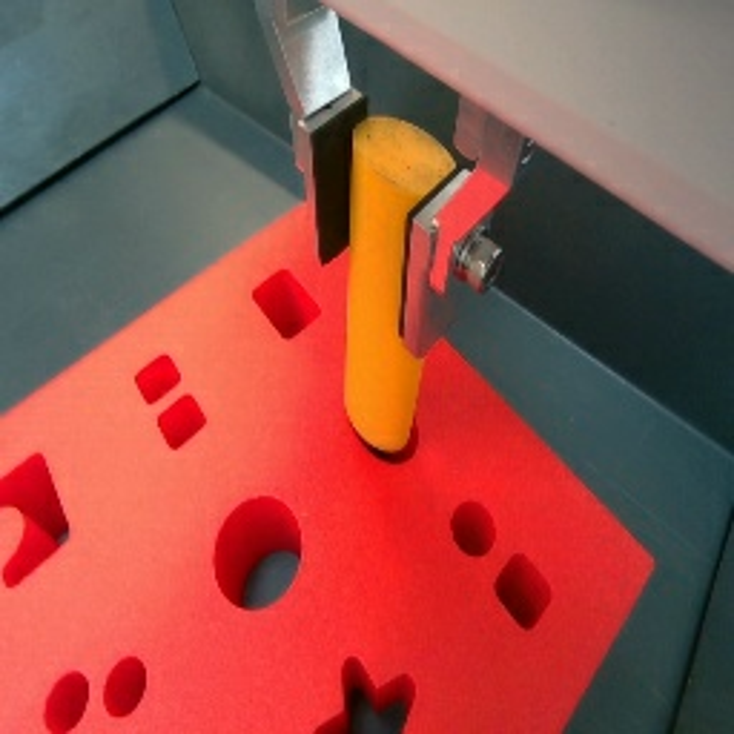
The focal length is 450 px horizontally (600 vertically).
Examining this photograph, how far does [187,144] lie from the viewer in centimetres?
39.5

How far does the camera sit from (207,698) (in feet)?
0.513

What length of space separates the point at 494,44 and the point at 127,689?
195 millimetres

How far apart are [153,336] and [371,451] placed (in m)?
0.122

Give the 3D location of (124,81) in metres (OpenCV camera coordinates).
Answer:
(-0.212, -0.194, 0.402)

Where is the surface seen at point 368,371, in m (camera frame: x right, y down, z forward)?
(0.004, 0.001, 0.172)

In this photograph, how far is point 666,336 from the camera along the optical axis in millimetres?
249

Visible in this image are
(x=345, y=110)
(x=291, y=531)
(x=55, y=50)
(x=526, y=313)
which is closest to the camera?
(x=345, y=110)

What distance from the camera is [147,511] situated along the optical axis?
0.188 meters

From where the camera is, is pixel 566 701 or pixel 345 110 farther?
pixel 566 701

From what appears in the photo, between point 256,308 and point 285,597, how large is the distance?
11.6cm

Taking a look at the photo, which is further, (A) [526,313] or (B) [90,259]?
(B) [90,259]

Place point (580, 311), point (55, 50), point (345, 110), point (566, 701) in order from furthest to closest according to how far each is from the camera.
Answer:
point (55, 50) > point (580, 311) > point (566, 701) > point (345, 110)

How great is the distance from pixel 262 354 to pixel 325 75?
12.0 cm

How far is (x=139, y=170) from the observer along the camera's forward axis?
14.95 inches

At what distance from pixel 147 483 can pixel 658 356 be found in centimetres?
27.5

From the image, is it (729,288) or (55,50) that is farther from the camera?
(55,50)

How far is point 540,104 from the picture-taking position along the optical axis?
0.225 feet

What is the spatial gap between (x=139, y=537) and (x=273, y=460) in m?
0.059

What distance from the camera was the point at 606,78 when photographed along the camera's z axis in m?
0.060

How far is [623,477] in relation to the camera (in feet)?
0.805

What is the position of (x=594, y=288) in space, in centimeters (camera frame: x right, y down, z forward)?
(14.1, -3.5, 26.5)

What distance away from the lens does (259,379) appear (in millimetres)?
218
